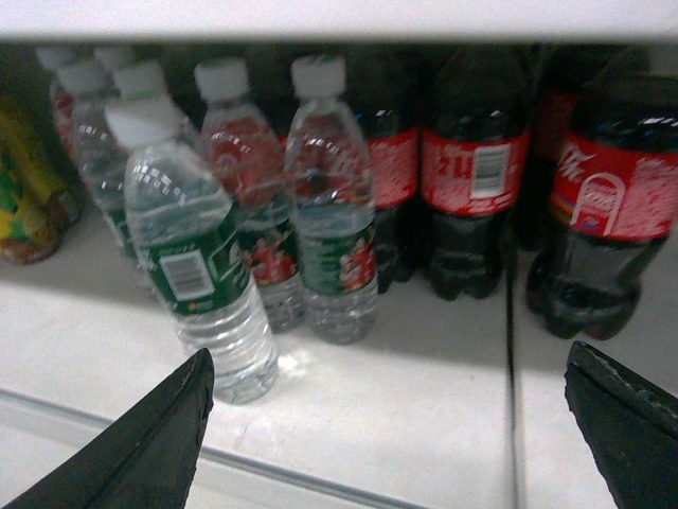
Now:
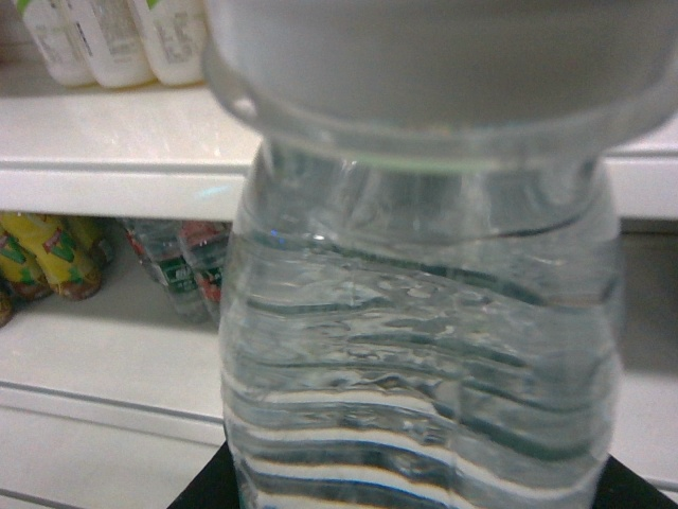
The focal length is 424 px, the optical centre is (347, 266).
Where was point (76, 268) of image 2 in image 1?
[21, 223]
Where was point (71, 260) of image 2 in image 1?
[13, 211]
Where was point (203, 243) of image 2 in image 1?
hidden
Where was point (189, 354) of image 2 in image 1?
[147, 342]
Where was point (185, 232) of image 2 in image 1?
hidden
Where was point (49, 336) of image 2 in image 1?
out of view
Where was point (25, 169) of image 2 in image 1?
out of view
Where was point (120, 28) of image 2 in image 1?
out of view
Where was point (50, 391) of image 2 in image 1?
out of view
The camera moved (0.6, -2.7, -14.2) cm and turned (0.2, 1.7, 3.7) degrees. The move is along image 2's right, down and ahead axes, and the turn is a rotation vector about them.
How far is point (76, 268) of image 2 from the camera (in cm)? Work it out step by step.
In image 1: (21, 223)
Lens distortion: small
Corrected for the turn = (21, 223) rotated by (-0.2, -1.7, -3.7) degrees = (-2, 246)
Disparity in x = -2 - 76 = -78 px
Pixels from centre = -2 - 347 = -349 px
Depth = (focal length * move right - pixels from centre * move ahead) / disparity = (424 * 0.6 - (-349) * (-14.2)) / (-78) = (254.4 - 4955.8) / (-78) = -4701.4 / (-78) = 60.3 cm
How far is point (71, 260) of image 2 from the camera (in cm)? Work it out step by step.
In image 1: (13, 211)
Lens distortion: small
Corrected for the turn = (13, 211) rotated by (-0.2, -1.7, -3.7) degrees = (-11, 234)
Disparity in x = -11 - 71 = -82 px
Pixels from centre = -11 - 347 = -358 px
Depth = (focal length * move right - pixels from centre * move ahead) / disparity = (424 * 0.6 - (-358) * (-14.2)) / (-82) = (254.4 - 5083.6) / (-82) = -4829.2 / (-82) = 58.9 cm
